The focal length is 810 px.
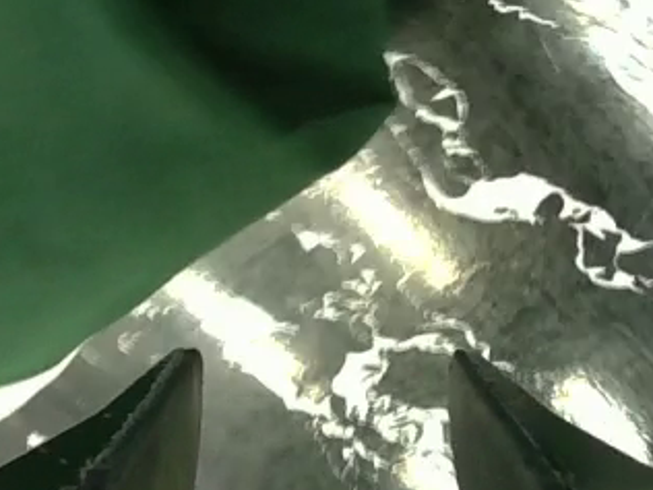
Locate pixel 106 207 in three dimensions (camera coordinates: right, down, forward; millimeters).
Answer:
(-54, -9, 201)

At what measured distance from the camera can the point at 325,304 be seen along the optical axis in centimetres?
24.9

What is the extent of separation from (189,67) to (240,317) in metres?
0.098

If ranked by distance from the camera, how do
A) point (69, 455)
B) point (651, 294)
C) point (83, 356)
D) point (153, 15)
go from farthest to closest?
1. point (83, 356)
2. point (651, 294)
3. point (153, 15)
4. point (69, 455)

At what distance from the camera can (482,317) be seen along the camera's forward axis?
0.244 metres

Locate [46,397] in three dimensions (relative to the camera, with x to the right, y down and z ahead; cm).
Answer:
(-10.1, 5.5, 29.1)

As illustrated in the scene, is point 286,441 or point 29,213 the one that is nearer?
point 29,213

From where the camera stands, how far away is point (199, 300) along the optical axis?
0.835 ft

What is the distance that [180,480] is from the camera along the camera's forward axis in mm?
127

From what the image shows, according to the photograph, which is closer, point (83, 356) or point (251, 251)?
point (251, 251)

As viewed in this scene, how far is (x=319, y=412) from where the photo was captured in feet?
0.910

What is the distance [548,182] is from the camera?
21.5 cm

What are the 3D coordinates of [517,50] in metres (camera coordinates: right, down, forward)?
(0.046, -0.047, 0.195)

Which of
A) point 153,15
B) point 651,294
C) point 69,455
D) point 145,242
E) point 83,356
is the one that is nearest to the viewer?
point 69,455

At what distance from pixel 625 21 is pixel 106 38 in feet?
0.391

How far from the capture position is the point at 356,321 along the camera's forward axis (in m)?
0.252

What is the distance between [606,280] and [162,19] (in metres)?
0.140

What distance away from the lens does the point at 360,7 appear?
0.602ft

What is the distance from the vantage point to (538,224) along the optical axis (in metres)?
0.223

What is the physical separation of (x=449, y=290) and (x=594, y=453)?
5.75 inches

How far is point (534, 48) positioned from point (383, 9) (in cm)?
3.9

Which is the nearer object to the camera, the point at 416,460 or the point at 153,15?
the point at 153,15

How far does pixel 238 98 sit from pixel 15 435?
0.189 metres
